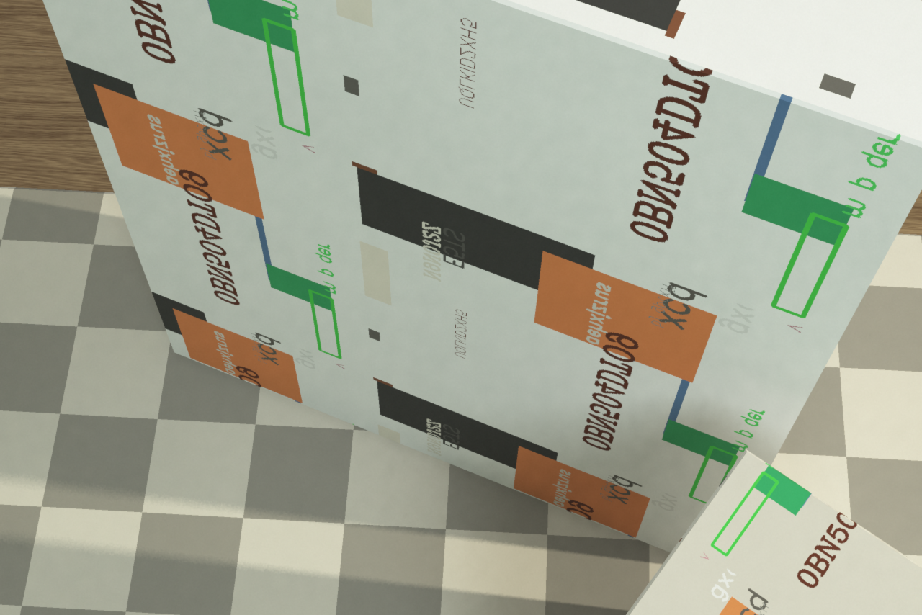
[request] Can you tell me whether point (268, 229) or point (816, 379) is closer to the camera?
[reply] point (816, 379)
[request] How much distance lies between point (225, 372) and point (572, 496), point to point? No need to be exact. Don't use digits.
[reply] six inches
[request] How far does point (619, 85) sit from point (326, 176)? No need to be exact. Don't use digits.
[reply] four inches
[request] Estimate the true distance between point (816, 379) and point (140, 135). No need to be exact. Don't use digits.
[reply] eight inches
